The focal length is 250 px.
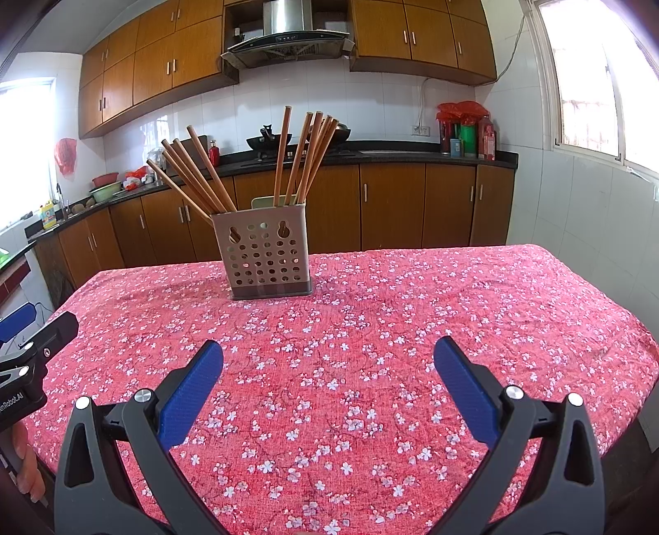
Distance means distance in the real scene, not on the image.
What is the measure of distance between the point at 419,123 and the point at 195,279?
6.567 ft

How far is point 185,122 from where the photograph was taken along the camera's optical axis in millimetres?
1633

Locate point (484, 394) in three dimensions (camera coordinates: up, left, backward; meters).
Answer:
(-0.041, -0.051, -0.064)

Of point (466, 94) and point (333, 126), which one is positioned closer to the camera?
point (333, 126)

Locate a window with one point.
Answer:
(597, 82)

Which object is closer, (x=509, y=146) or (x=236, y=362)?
(x=236, y=362)

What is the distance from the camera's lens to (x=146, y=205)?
4.552 feet

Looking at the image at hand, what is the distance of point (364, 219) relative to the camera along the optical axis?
151.8 centimetres

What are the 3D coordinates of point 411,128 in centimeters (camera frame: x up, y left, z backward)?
(111.3, -65.9, -174.1)

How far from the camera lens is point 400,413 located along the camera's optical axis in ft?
0.64

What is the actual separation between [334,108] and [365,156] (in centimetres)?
66.3

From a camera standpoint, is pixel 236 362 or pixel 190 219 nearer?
pixel 236 362

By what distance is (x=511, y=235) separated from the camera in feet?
5.00

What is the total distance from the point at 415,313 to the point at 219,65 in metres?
1.85

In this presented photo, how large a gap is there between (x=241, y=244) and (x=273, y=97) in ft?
6.00

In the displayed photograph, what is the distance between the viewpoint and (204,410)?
19.9cm

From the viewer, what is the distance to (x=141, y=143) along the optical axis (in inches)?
65.30

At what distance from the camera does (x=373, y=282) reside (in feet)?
1.32
